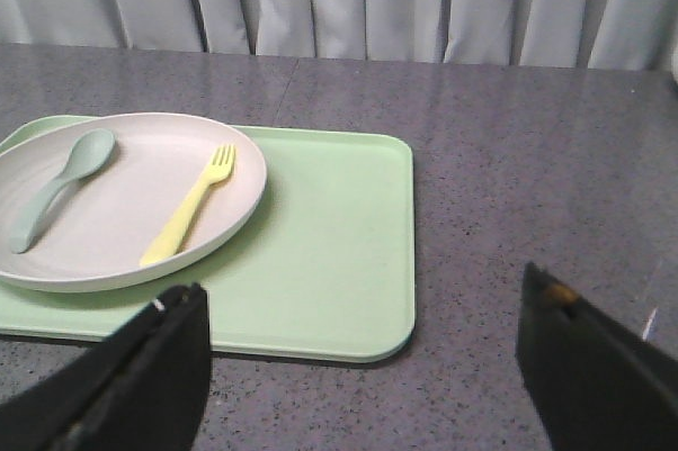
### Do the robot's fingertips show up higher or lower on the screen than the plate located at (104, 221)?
The robot's fingertips are lower in the picture.

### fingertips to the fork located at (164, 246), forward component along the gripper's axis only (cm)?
Approx. 25.2 cm.

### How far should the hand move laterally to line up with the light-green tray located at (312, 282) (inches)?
I'd say 1.2 in left.

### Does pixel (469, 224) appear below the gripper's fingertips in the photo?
No.

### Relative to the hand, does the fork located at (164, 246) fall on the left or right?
Easy: left.

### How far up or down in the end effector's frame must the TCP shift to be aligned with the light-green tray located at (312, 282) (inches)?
It's 5.4 in down in the gripper's frame.

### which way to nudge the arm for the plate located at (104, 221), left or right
Left!

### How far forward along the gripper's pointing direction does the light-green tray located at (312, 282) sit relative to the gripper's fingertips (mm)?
233 mm forward.

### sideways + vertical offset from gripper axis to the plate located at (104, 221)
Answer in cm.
Move 19.7 cm left and 12.0 cm down.

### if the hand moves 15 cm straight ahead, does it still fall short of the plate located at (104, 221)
Yes

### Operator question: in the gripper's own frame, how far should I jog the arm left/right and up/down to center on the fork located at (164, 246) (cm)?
It's 13.6 cm left and 12.0 cm down in the gripper's frame.

